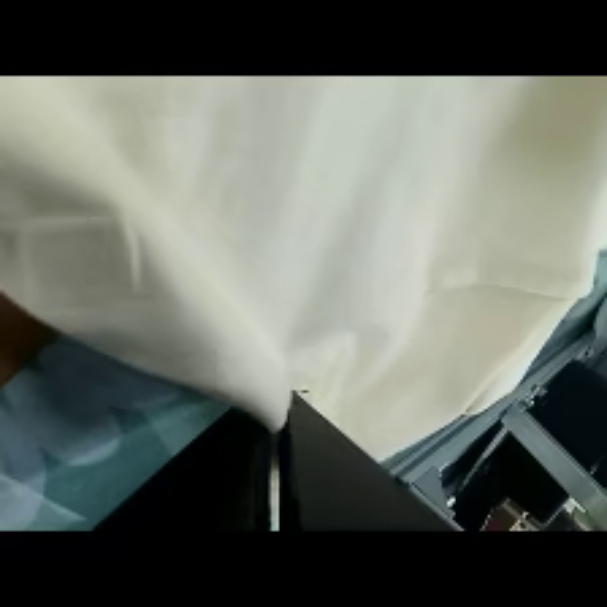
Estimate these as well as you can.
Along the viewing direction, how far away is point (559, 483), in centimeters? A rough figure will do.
51cm.
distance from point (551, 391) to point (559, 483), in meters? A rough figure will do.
0.08m.
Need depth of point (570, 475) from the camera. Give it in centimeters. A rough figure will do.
50cm.
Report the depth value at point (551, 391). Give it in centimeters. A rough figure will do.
55cm.
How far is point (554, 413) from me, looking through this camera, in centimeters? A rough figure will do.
53cm.
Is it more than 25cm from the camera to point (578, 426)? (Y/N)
Y.
